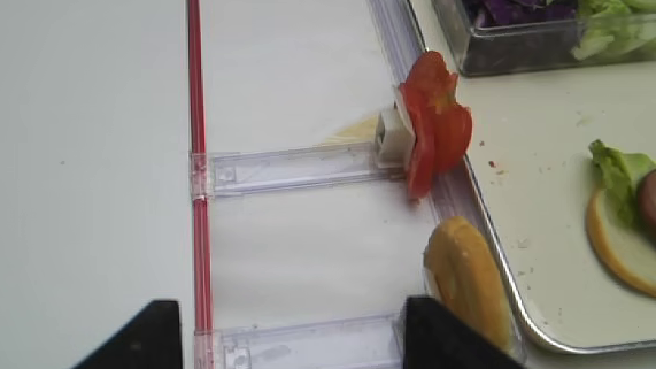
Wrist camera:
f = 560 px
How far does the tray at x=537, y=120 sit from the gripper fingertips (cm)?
36.7 centimetres
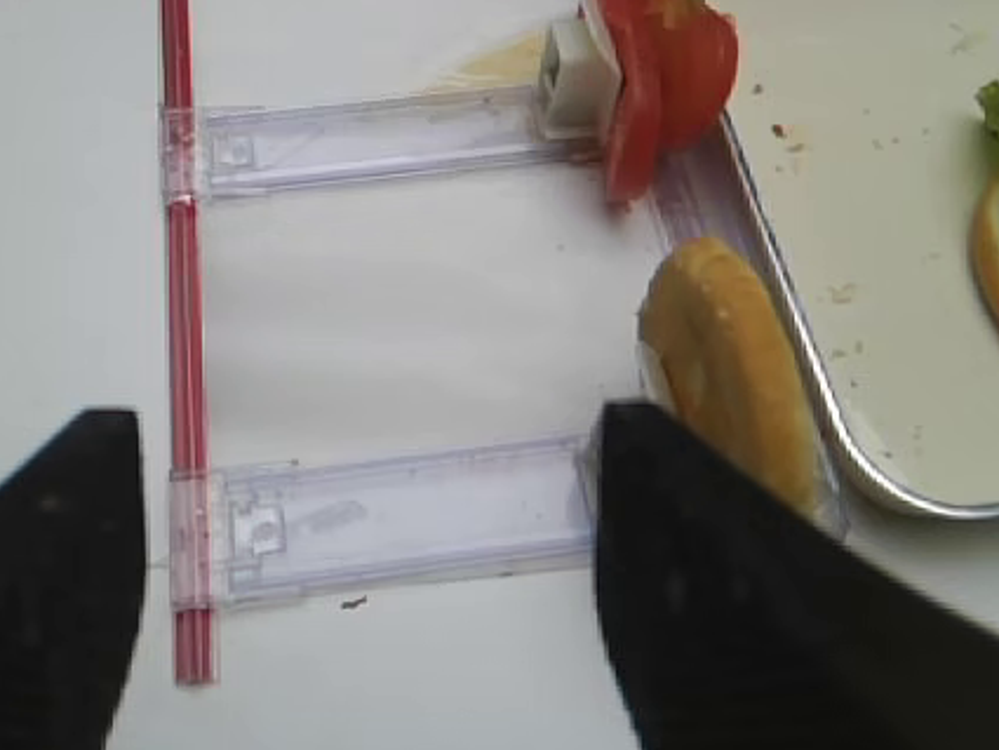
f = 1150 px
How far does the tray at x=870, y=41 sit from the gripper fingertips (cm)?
36.8 centimetres
